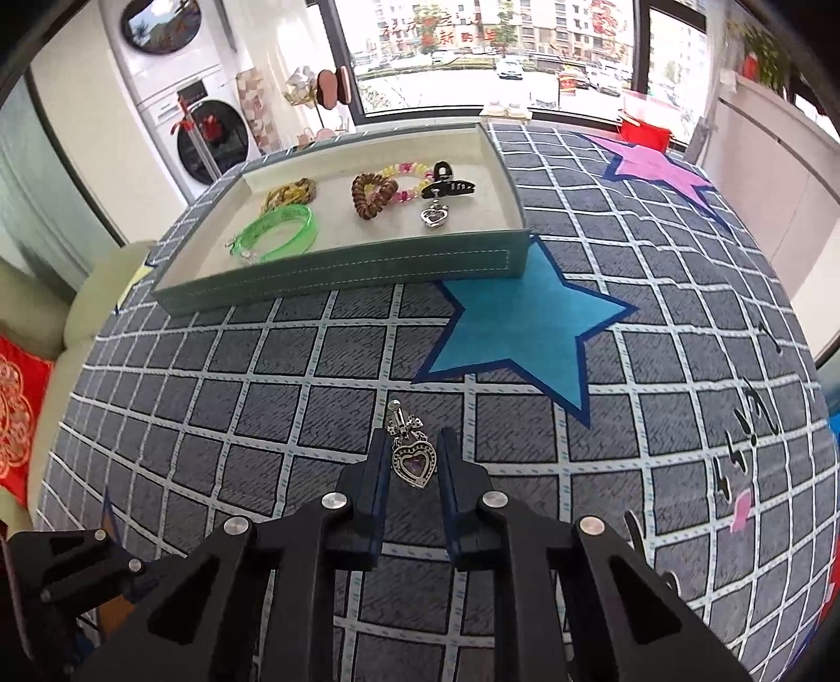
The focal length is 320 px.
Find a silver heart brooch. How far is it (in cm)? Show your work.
Location: (412, 453)
Edge pixels: (408, 415), (418, 488)
Size in the image = sqrt((418 - 408)^2 + (488 - 415)^2) = 74 px
Real size: about 3.1 cm
Depth = focal length * real size / size in the image = 320 * 3.1 / 74 = 13.4 cm
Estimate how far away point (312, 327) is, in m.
0.190
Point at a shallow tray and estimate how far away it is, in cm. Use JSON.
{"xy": [482, 240], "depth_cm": 16.3}
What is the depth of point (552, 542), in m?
0.064
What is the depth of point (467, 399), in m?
0.150
